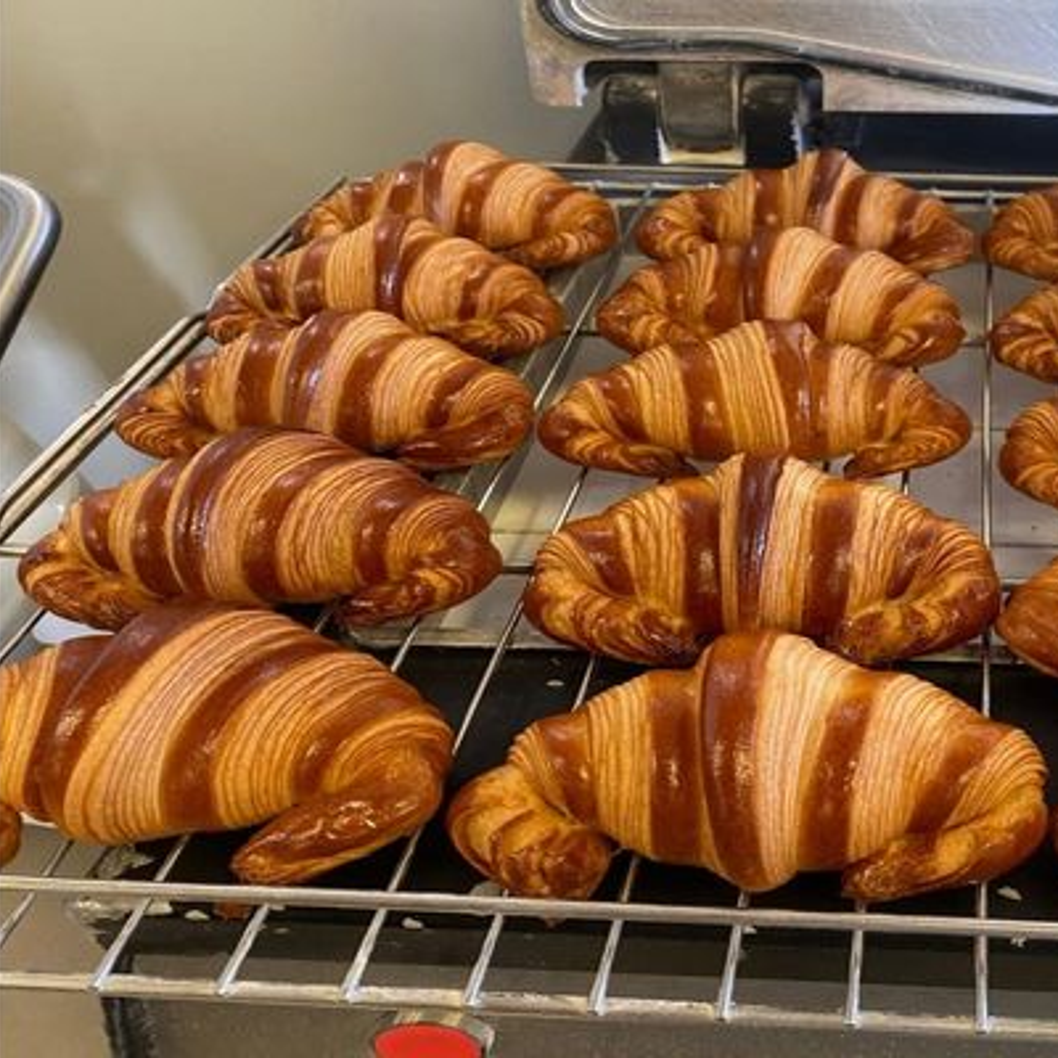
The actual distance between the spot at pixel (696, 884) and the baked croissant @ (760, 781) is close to 0.04 m.
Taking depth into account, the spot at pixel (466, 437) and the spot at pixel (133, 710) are 0.17 m apart.
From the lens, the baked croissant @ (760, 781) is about 0.51 m away.
